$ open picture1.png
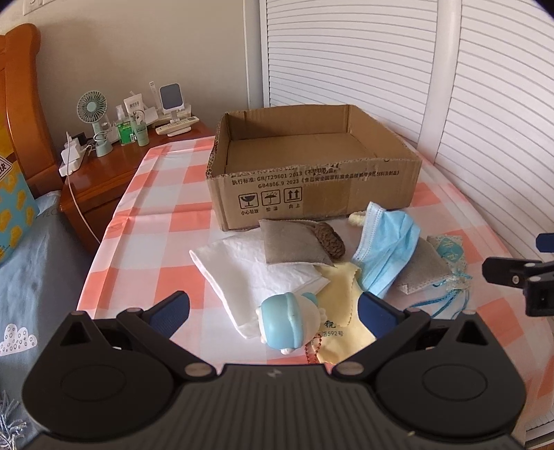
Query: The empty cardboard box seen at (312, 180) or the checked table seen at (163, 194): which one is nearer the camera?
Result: The empty cardboard box
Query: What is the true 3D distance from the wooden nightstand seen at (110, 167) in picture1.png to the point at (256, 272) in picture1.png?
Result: 0.565 m
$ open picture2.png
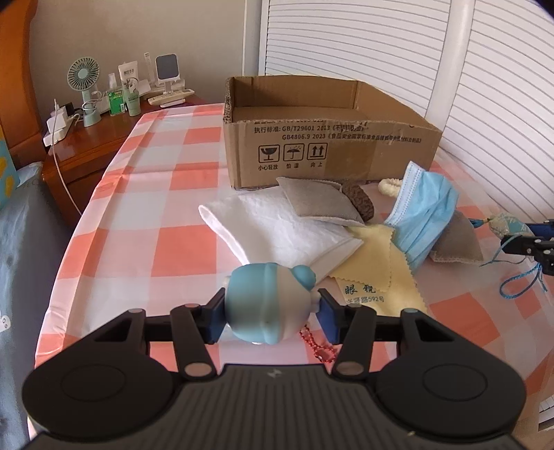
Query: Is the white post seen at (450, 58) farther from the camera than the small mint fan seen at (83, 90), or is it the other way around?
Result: The small mint fan
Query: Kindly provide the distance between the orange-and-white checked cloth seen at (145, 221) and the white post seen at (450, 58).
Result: 0.565 m
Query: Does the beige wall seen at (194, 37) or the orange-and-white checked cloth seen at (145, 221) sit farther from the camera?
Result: The beige wall
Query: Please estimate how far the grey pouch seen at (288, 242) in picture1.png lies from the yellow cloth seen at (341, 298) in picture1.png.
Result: 0.071 m
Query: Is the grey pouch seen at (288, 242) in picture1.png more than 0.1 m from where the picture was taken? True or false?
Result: True
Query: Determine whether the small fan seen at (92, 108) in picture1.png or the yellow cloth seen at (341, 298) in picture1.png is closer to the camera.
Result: The yellow cloth
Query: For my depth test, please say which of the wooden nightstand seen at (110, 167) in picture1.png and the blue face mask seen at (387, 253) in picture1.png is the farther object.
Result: The wooden nightstand
